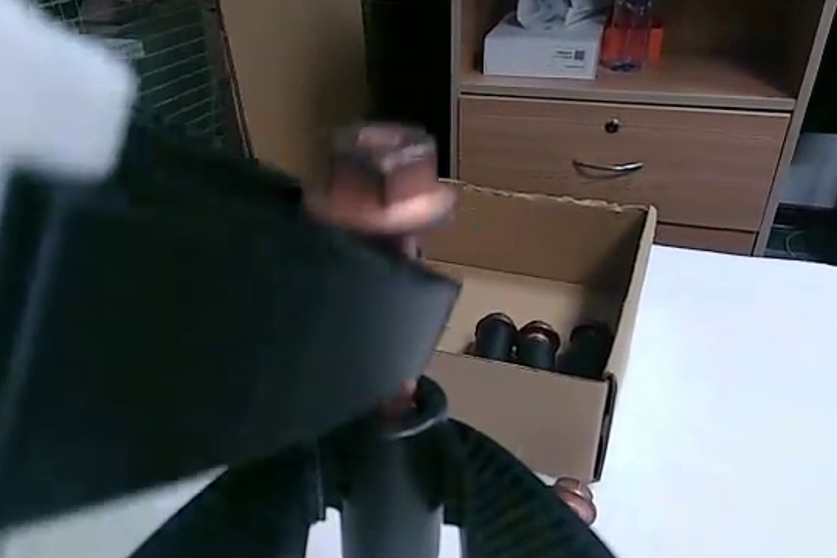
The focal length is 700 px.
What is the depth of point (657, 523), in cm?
25.8
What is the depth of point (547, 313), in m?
0.373
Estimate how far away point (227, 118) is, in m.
1.231
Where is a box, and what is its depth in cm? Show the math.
Location: (516, 51)
Endpoints: (484, 46), (598, 48)
Size in the image = √((598 − 484)² + (48 − 46)²) = 114 px
Actual size ≈ 18.9 cm
Distance from the camera = focal length × actual size / size in the image = 700 × 18.9 / 114 = 116.1 cm
